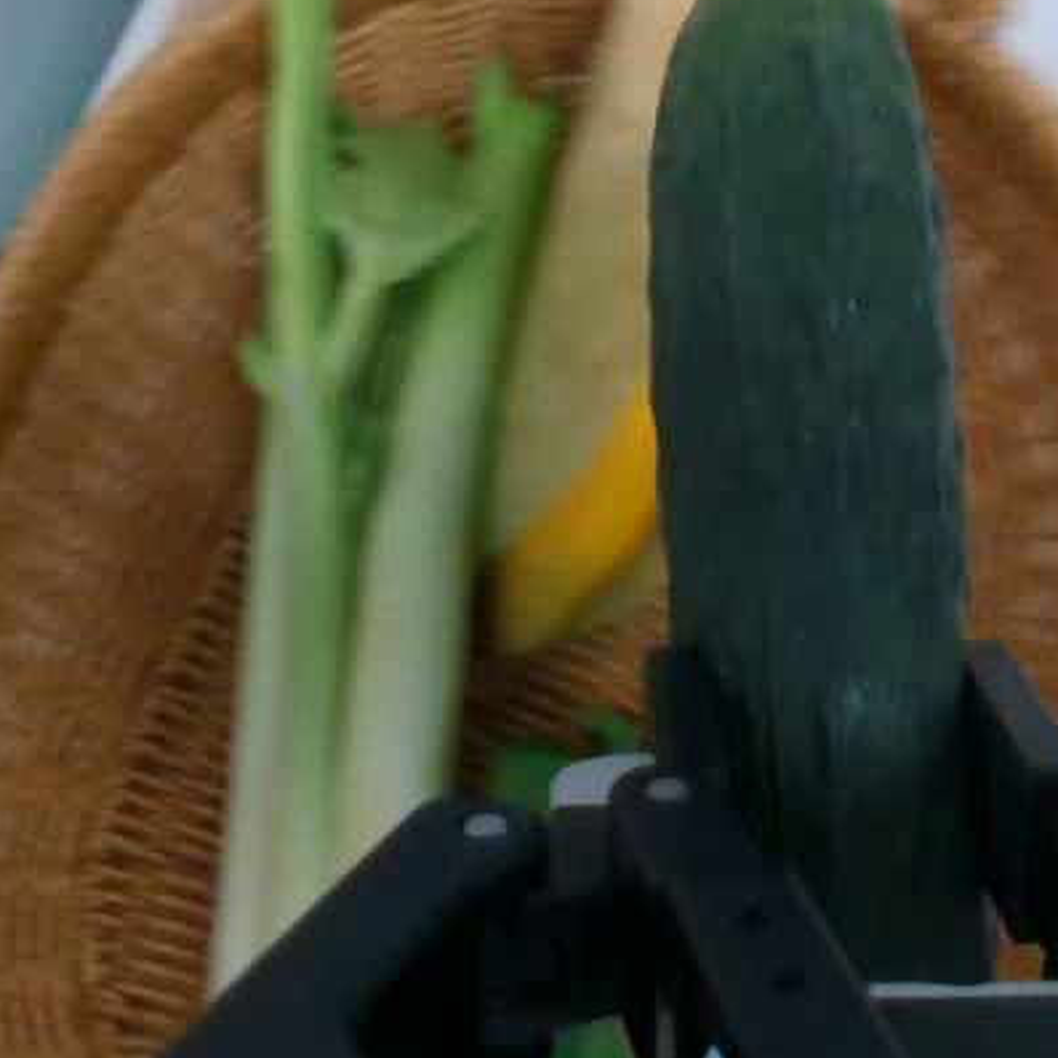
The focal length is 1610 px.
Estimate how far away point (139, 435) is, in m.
0.401
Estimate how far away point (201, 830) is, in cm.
40.1
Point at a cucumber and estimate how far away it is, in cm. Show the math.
Location: (806, 446)
Opposite edges: (661, 463), (957, 443)
Apparent size = sqrt((957 - 661)^2 + (463 - 443)^2) = 297 px
True size ≈ 3.1 cm
Distance from the camera = focal length * true size / apparent size = 1610 * 3.1 / 297 = 16.8 cm
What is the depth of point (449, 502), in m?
0.368
